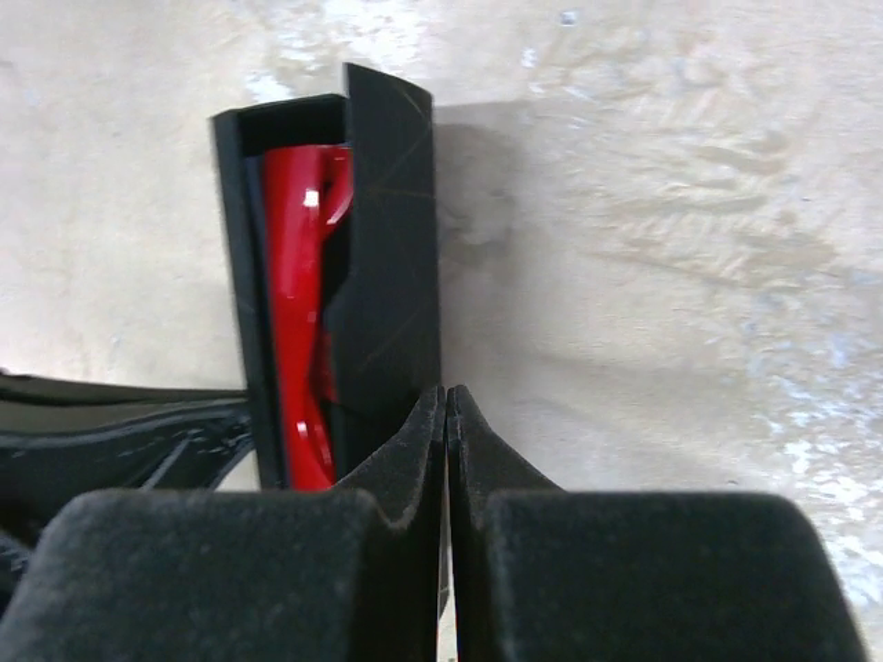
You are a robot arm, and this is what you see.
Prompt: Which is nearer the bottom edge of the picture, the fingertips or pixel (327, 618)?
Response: Pixel (327, 618) is nearer the bottom of the picture than the fingertips.

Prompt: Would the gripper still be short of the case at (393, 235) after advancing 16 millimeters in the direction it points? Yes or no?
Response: yes

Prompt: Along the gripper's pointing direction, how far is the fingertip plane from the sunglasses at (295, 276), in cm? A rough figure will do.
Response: Roughly 4 centimeters.

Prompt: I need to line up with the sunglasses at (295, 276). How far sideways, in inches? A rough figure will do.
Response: Should be 2 inches left.

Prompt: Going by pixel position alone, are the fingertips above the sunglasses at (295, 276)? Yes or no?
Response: No.

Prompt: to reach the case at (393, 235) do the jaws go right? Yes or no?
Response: no

